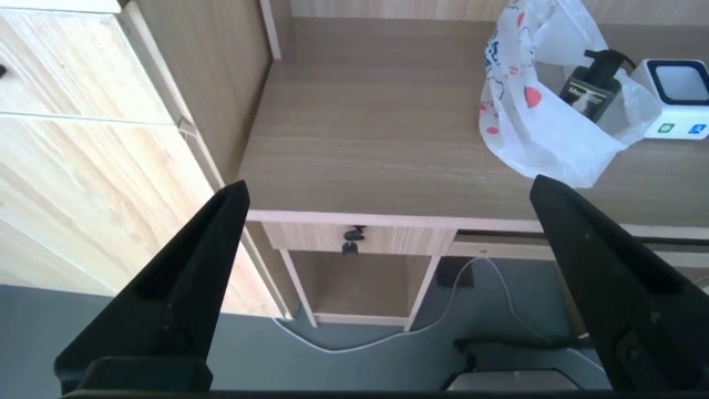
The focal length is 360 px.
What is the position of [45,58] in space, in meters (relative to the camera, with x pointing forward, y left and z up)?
(0.353, 0.292, 0.144)

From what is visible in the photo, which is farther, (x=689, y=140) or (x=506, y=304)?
(x=506, y=304)

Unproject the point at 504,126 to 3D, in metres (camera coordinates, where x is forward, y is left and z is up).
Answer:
(0.496, -0.207, 0.109)

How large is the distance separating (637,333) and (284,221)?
439mm

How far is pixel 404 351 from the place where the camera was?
3.384ft

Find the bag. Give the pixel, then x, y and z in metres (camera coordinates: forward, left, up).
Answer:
[554, 100], at (0.436, -0.242, 0.128)

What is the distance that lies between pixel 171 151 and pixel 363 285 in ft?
2.27

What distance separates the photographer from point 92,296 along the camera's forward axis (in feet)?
3.90

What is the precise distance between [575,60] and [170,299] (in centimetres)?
69.0

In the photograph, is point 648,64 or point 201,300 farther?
point 648,64

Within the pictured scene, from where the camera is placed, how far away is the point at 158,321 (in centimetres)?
7.6

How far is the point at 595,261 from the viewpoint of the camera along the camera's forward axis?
0.313ft

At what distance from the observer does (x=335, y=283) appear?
1.03 m

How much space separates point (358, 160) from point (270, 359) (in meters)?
0.74

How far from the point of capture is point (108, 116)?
1.355 feet

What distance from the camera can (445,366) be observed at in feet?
3.31

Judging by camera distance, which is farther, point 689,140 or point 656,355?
point 689,140

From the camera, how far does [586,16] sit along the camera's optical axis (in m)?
0.56
